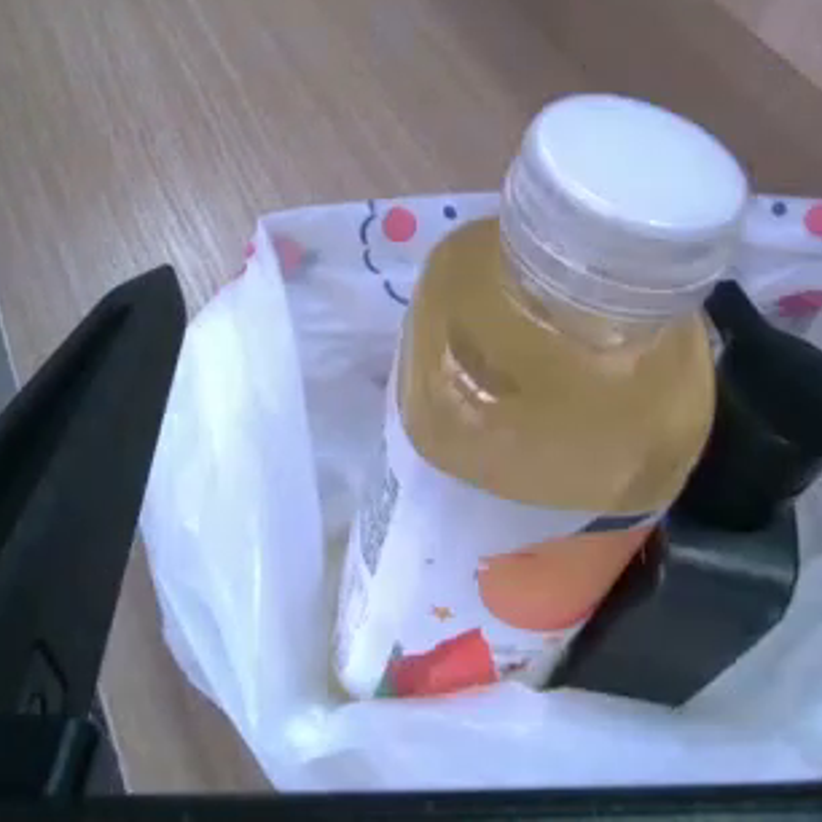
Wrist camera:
Operator: Looking at the picture, what's the actual width of the bottle @ (549, 396)? Use meters.
Robot: about 0.060 metres
Operator: Depth of the bottle @ (549, 396) from the viewer? Use meters.
Robot: about 0.152 metres
